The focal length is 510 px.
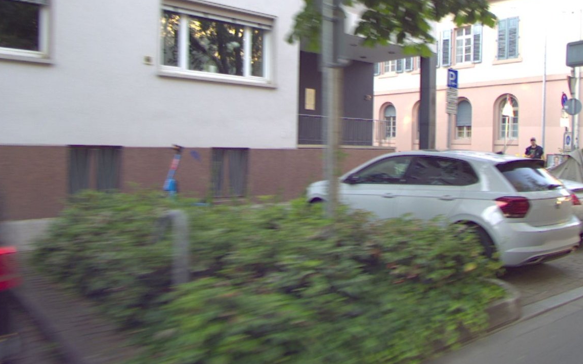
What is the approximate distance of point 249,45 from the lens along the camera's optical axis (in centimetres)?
1092

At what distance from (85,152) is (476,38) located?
2396cm

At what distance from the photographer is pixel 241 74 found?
10831 mm

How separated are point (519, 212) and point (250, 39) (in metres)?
7.07

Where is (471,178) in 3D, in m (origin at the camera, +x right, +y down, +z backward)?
(2.13, -0.05, -6.11)

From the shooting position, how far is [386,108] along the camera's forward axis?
102 ft

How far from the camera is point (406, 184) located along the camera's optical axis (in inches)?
264

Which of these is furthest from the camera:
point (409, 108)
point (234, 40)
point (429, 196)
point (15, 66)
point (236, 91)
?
point (409, 108)

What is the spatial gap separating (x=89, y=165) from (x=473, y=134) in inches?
866

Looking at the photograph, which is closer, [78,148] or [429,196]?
[429,196]

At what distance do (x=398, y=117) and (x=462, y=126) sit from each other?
3.76 metres

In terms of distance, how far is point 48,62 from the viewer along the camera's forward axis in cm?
817

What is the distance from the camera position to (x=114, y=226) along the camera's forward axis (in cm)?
537

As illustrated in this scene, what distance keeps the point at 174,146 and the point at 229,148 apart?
1636 millimetres

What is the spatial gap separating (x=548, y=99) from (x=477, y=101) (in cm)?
353

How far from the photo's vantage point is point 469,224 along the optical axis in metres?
5.96

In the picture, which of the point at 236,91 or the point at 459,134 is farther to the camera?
the point at 459,134

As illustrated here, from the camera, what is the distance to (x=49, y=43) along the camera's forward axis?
322 inches

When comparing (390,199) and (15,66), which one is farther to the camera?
(15,66)

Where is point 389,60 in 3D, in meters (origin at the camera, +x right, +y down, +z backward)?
(6.04, -7.27, -31.28)

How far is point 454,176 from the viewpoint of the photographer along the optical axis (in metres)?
6.28

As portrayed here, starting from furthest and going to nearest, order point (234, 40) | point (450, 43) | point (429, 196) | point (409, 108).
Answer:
point (409, 108), point (450, 43), point (234, 40), point (429, 196)

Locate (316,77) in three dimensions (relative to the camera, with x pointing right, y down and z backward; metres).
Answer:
(0.74, -3.04, -15.21)
